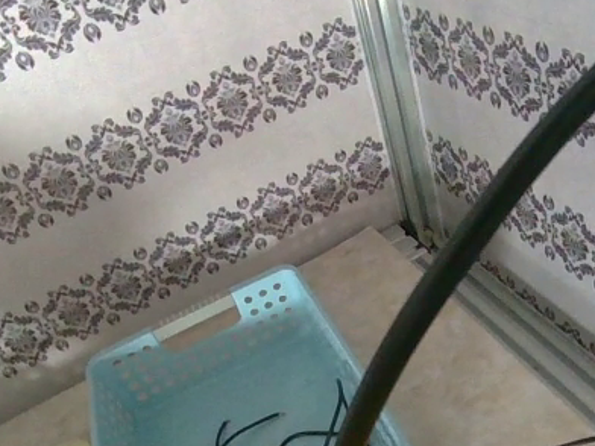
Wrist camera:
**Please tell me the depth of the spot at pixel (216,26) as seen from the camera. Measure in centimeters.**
56.2

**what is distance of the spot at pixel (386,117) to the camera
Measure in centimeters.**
65.7

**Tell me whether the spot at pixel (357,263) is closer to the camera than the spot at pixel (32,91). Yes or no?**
no

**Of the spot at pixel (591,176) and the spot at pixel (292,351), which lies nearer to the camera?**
spot at pixel (591,176)

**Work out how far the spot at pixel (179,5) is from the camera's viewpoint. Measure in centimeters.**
54.3

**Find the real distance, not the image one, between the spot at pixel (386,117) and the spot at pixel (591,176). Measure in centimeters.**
26.7

